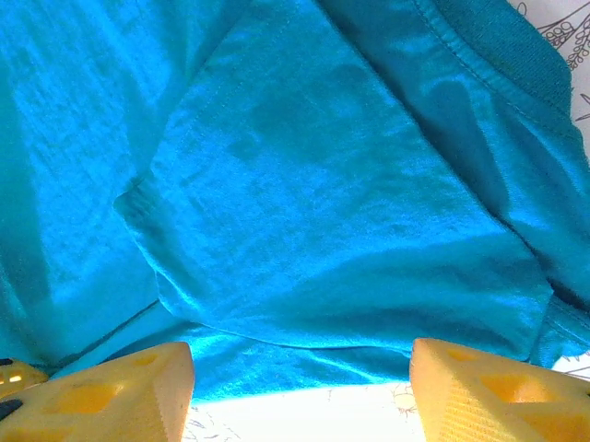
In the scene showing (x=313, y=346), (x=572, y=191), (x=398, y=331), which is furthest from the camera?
(x=313, y=346)

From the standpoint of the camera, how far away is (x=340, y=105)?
153 mm

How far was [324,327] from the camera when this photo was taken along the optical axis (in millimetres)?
186

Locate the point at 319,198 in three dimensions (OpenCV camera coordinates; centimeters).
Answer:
(1.0, -1.0, 16.8)

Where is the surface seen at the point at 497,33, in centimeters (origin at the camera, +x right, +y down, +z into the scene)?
(7.0, -6.6, 12.5)

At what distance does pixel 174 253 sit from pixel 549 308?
0.620 feet

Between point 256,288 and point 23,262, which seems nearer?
point 256,288

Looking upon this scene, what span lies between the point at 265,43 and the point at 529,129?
0.366ft

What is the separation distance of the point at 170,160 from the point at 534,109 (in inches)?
6.72

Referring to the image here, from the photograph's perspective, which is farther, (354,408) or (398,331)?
(354,408)

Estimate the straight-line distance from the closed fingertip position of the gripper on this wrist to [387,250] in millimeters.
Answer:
82

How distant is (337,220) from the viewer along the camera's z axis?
167 millimetres

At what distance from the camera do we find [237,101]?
0.567 feet

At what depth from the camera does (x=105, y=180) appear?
23.1 cm

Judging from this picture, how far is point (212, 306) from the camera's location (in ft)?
0.71

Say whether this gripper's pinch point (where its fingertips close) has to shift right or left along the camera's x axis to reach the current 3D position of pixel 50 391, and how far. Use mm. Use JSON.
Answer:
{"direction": "left", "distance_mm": 47}

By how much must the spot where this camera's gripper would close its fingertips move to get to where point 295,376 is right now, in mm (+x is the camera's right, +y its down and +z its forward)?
(-3, 52, 109)

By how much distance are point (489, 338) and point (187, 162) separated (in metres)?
0.17

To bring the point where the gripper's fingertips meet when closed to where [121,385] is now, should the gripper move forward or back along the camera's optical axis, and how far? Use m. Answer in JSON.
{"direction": "back", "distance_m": 0.024}

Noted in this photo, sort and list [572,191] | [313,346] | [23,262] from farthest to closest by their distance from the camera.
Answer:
[23,262], [313,346], [572,191]

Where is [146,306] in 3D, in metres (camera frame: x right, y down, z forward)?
(-0.103, 0.058, 0.244)

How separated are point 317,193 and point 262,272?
0.06m

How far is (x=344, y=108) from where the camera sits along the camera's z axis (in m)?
0.15

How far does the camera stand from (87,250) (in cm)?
25.9

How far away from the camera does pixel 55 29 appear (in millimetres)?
211

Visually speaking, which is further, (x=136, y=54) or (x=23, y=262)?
(x=23, y=262)

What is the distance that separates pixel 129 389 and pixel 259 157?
0.13 meters
